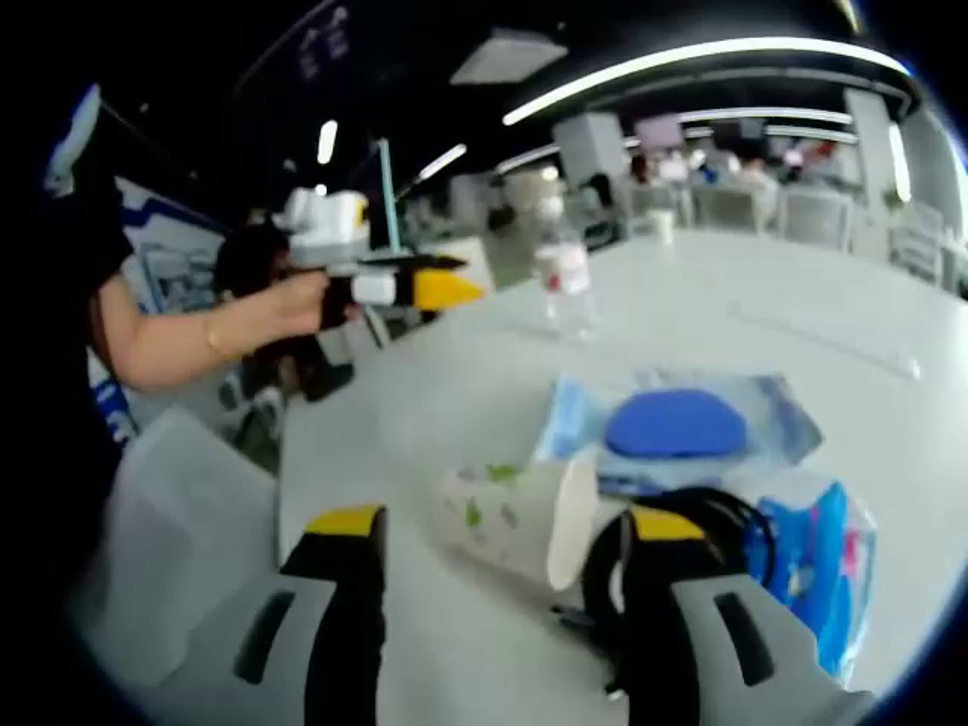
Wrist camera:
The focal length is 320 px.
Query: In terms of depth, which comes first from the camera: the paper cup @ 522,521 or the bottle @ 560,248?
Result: Looks like the paper cup.
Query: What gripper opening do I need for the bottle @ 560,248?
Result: I'd say 6.0 centimetres.
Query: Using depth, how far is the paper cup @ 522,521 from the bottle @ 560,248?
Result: I'd say 30.1 centimetres.
